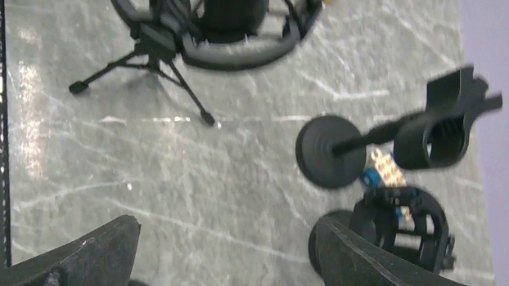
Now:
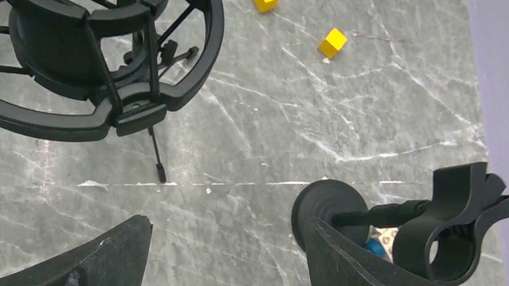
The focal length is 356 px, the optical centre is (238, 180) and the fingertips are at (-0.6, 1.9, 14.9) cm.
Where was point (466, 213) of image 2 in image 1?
[456, 108]
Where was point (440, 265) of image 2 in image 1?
[435, 156]
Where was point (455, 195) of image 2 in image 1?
[446, 97]
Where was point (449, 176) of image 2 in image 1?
[440, 84]
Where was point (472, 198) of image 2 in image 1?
[461, 96]
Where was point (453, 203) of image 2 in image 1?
[444, 103]
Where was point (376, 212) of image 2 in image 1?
[374, 132]
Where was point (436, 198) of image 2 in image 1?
[429, 106]
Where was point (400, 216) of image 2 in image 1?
[397, 128]
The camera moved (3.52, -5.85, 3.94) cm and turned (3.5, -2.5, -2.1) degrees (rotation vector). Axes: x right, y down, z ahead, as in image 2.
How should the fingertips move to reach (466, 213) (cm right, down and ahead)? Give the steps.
In image 1: (456, 108)
Lens distortion: small
Corrected for the turn = (456, 108) rotated by (-3.5, 2.5, 2.1) degrees = (478, 137)
Parallax in y = 137 - 213 = -76 px
Pixels from centre = 137 - 180 = -43 px
Depth = (focal length · move down - pixels from centre · move ahead) / parallax = (356 · (-5.85) - (-43) · 3.94) / (-76) = (-2082.6 - (-169.42)) / (-76) = -1913.18 / (-76) = 25.2 cm
Right of the camera = (x - centre x) · depth / focal length = (466 - 238) · 25.2 / 356 = 16.1 cm
Down from the camera = (y - centre y) · depth / focal length = (213 - 180) · 25.2 / 356 = 2.3 cm
From the fingertips = (right, down, depth) - fingertips = (16.1, 2.3, 25.2) - (-0.6, 1.9, 14.9) = (16.7, 0.4, 10.3) cm
Between the fingers? no
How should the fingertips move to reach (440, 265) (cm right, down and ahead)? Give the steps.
In image 1: (435, 156)
Lens distortion: small
Corrected for the turn = (435, 156) rotated by (-3.5, 2.5, 2.1) degrees = (456, 185)
Parallax in y = 185 - 265 = -80 px
Pixels from centre = 185 - 180 = 5 px
Depth = (focal length · move down - pixels from centre · move ahead) / parallax = (356 · (-5.85) - 5 · 3.94) / (-80) = (-2082.6 - 19.7) / (-80) = -2102.3 / (-80) = 26.3 cm
Right of the camera = (x - centre x) · depth / focal length = (440 - 238) · 26.3 / 356 = 14.9 cm
Down from the camera = (y - centre y) · depth / focal length = (265 - 180) · 26.3 / 356 = 6.3 cm
From the fingertips = (right, down, depth) - fingertips = (14.9, 6.3, 26.3) - (-0.6, 1.9, 14.9) = (15.5, 4.4, 11.4) cm
Between the fingers? no
